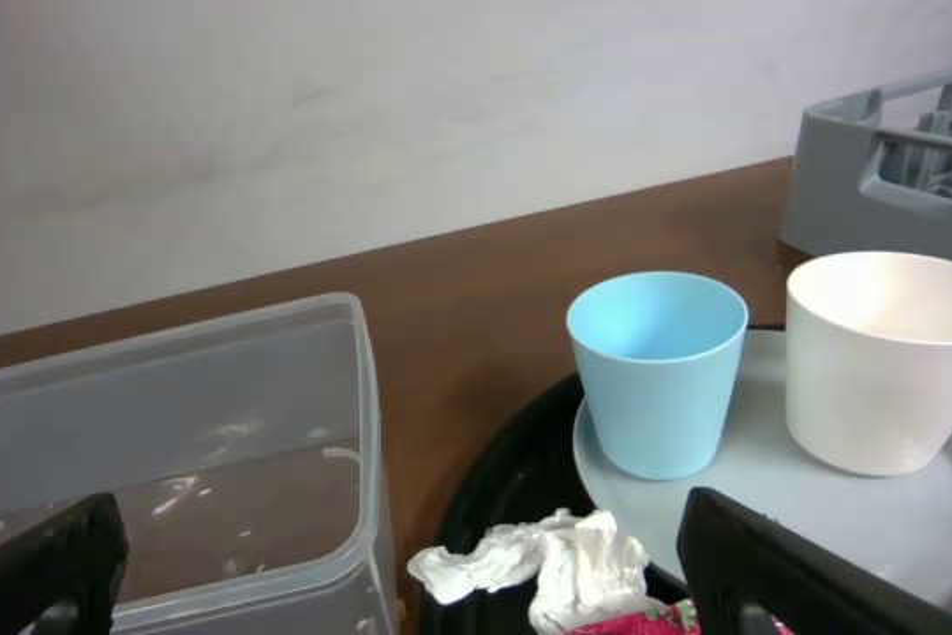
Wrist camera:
Prompt: Calculate the gripper-frame translation, excluding approach, that aligns the gripper with the tissue located at column 547, row 561. No need to be exact. Use a full sentence.
Response: The gripper is lined up with the tissue located at column 547, row 561 once it moves 2in right and 5in down.

Prompt: Along the line the hand is pointing, how far ahead of the fingertips does the tissue located at column 547, row 561 lie? No need to be exact. Use a full sentence.
Response: Along the gripper's pointing direction, the tissue located at column 547, row 561 lies ahead of the fingertips by 4in.

